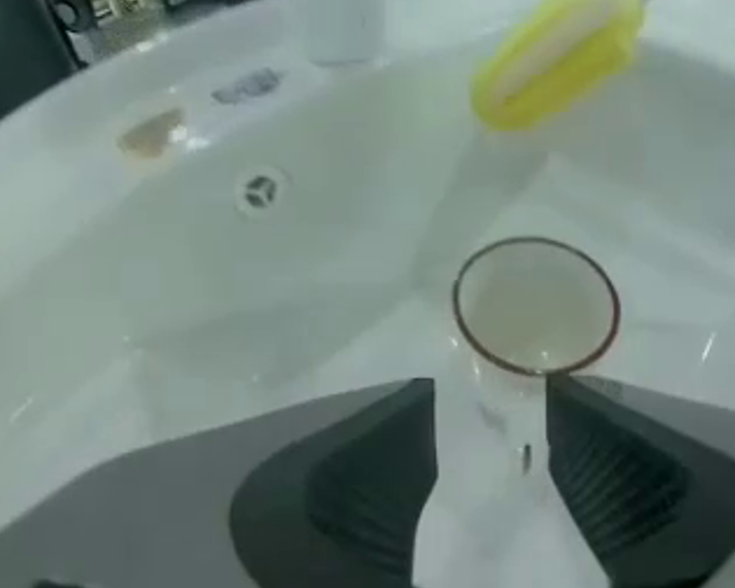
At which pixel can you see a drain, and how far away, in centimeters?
[260,190], 18.1 centimeters

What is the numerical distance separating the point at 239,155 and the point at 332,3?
0.09 metres

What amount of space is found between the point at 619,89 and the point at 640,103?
23 millimetres

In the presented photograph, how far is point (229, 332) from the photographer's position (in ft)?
0.68

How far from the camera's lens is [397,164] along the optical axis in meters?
0.22

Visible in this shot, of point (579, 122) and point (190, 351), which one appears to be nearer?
point (190, 351)

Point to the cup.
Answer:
[533, 330]

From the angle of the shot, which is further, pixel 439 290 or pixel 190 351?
pixel 439 290

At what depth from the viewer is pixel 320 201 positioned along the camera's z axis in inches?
8.03

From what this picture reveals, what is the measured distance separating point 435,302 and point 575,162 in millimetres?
191

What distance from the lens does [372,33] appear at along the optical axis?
0.17 m

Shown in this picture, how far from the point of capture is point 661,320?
0.20 meters

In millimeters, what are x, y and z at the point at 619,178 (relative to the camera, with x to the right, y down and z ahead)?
(221, -98, 245)

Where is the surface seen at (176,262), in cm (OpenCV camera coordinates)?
(-9.4, -1.2, 17.5)

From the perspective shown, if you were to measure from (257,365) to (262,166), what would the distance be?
116mm

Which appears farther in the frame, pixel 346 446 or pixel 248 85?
pixel 248 85

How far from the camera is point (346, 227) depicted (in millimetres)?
222

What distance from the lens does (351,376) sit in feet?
0.81

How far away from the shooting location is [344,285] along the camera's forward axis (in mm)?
244
